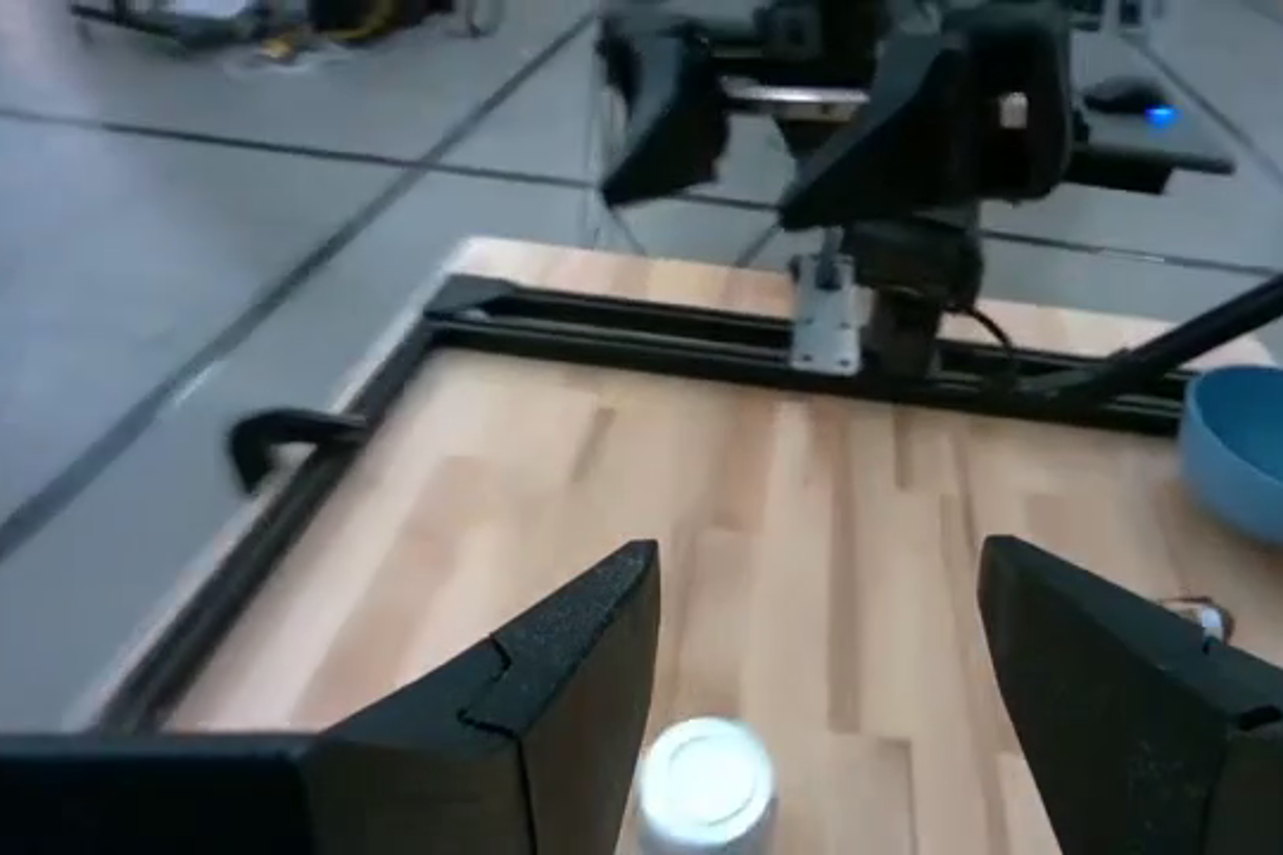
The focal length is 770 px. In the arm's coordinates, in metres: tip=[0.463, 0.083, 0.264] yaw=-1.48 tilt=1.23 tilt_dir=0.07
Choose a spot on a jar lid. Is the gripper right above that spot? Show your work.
Jar lid: pixel (704, 784)
Going straight down, the gripper lands: below the image
Gap right in the image: about -0.016 m
Gap up in the image: about 0.050 m
Image right, in the arm's axes = (cos(yaw), sin(yaw)) = (cos(-1.48), sin(-1.48)) = (0.091, -0.996)
Image up, in the arm's axes = (-sin(yaw), cos(yaw)) = (0.996, 0.091)
Move = gap right * image right + gap up * image up = -0.016 * (0.091, -0.996) + 0.050 * (0.996, 0.091) = (0.048, 0.020) m
New position = tip + move = (0.463, 0.083) + (0.048, 0.020) = (0.511, 0.103) m
Distance to move = sqrt(0.048^2 + 0.020^2) = 0.052 m
Lined up (within 0.02 m)? 0.052 >= 0.02, so no
